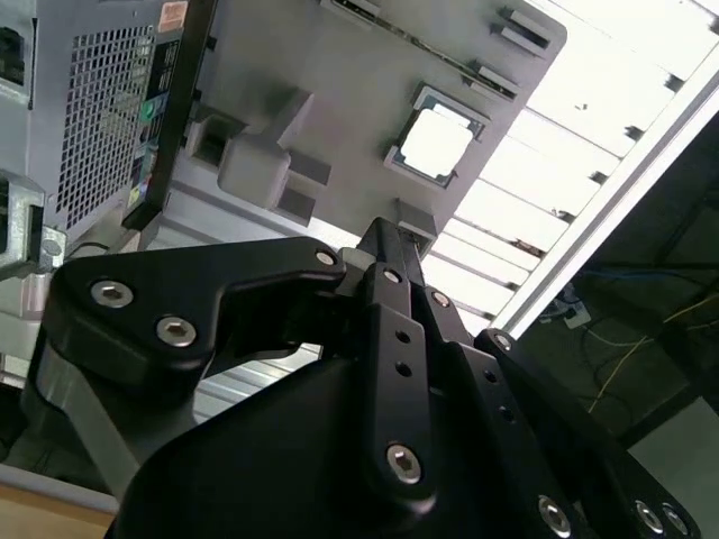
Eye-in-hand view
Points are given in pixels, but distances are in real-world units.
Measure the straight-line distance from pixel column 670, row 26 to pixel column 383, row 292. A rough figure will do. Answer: 0.33 m
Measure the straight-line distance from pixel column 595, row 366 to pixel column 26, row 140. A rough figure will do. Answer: 1.70 m
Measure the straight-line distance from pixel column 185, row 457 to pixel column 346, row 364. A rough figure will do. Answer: 0.04 m
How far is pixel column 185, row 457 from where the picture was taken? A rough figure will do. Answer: 0.06 m
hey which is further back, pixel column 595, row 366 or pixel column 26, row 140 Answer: Pixel column 595, row 366
